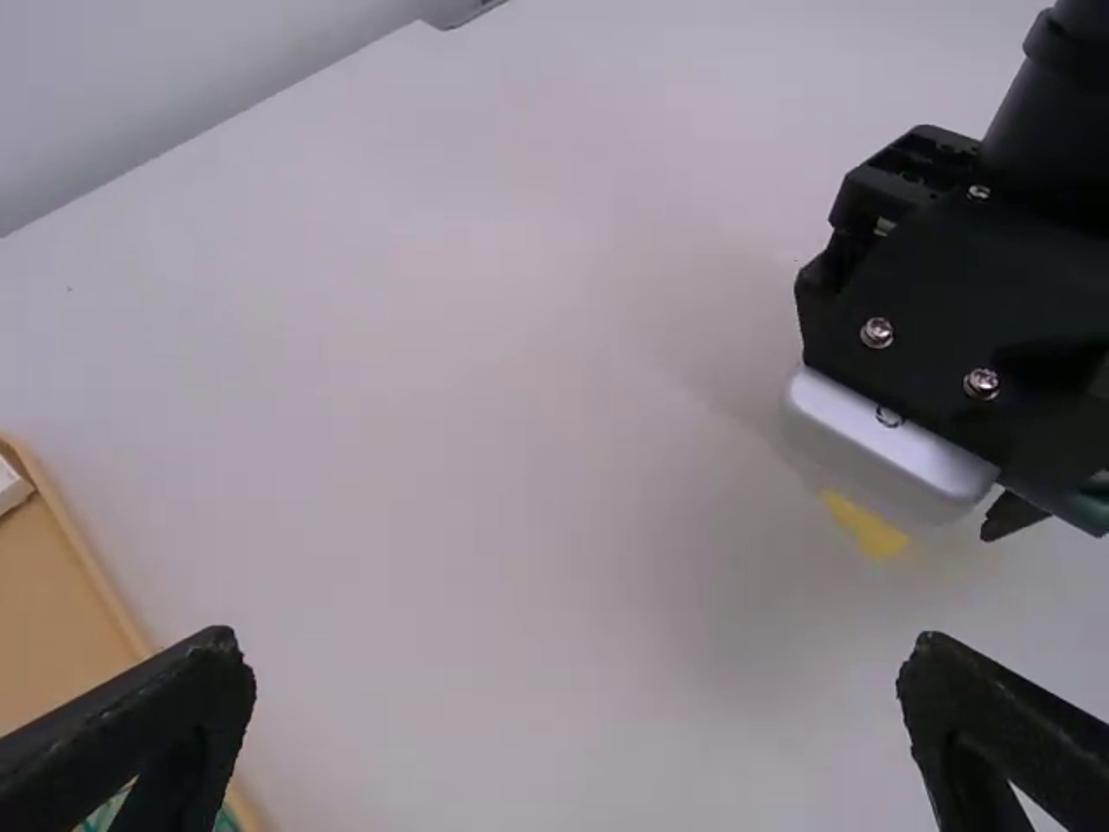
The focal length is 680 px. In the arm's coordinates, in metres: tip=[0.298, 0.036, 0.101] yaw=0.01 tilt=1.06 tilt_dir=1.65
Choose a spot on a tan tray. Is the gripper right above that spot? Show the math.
Tan tray: pixel (71, 637)
Spot straight below the gripper: (627, 783)
Error right in the image ≈ -0.198 m
Error up in the image ≈ 0.048 m
Image right, in the arm's axes = (cos(yaw), sin(yaw)) = (cos(0.01), sin(0.01)) = (1.000, 0.010)
Image up, in the arm's axes = (-sin(yaw), cos(yaw)) = (-0.010, 1.000)
Move = error right × image right + error up × image up = -0.198 × (1.000, 0.010) + 0.048 × (-0.010, 1.000) = (-0.198, 0.046) m
New position = tip + move = (0.298, 0.036) + (-0.198, 0.046) = (0.100, 0.082) m
Distance to move = √((-0.198)² + 0.046²) = 0.203 m
Lined up (within 0.02 m)? 0.203 ≥ 0.02, so no
